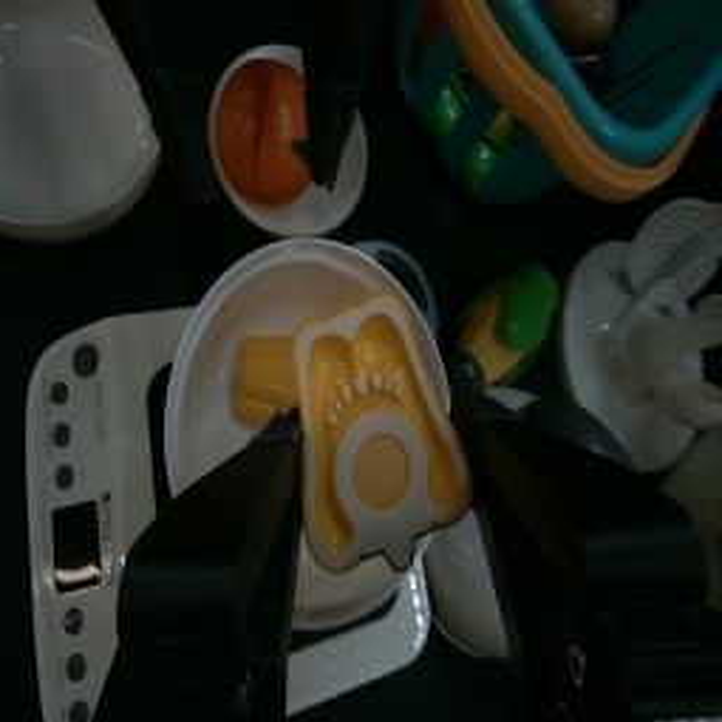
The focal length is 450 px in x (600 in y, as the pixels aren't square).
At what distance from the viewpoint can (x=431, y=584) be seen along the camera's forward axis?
0.850 feet

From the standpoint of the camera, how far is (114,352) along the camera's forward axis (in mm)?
232

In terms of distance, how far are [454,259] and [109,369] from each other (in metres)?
0.228

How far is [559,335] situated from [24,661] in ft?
1.173

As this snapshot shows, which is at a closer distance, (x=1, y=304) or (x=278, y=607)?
(x=278, y=607)

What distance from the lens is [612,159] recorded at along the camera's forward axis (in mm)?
238

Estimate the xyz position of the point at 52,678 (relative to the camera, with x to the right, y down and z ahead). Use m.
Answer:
(-0.143, 0.110, 0.204)

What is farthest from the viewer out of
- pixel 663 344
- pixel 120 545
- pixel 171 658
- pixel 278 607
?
pixel 663 344

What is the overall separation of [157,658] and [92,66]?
296 millimetres

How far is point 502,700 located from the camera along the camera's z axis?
0.269m

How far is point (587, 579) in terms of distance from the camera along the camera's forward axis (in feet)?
0.238

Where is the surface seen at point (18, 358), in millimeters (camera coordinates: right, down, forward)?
(-182, -1, 234)

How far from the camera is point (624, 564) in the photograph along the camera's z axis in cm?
7.1

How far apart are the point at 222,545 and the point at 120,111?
0.269 m

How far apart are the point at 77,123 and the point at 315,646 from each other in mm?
264

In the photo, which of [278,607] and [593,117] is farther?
[593,117]

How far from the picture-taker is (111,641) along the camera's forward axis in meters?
0.209

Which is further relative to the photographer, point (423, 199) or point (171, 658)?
point (423, 199)

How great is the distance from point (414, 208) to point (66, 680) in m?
0.288

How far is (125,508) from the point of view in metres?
0.219

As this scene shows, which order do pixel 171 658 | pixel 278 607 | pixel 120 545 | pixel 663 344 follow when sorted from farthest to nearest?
pixel 663 344, pixel 120 545, pixel 278 607, pixel 171 658

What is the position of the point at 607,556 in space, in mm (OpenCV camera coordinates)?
(40, 24, 71)

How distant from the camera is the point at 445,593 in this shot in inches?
10.03
